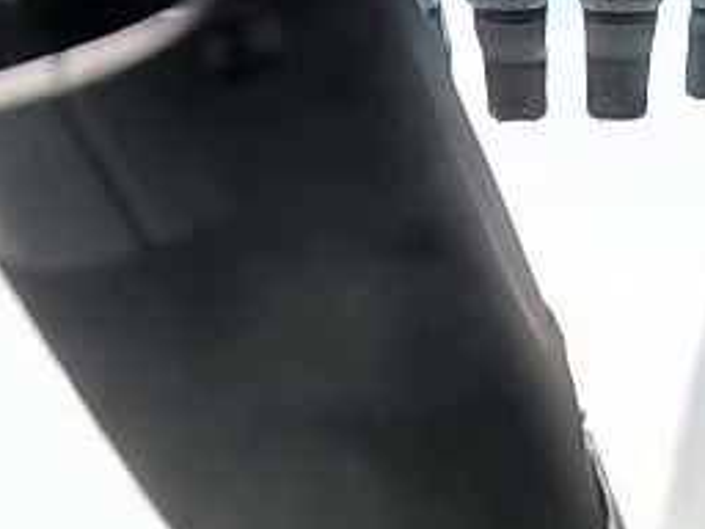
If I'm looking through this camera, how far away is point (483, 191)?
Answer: 6.4 cm
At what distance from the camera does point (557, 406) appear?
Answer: 6.9 cm
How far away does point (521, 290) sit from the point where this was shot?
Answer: 6.5 cm
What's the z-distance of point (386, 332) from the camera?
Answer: 6.1 cm
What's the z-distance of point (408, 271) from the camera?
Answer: 6.0 cm
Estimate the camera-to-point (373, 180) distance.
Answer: 5.7 cm
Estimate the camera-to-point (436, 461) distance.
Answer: 6.6 cm
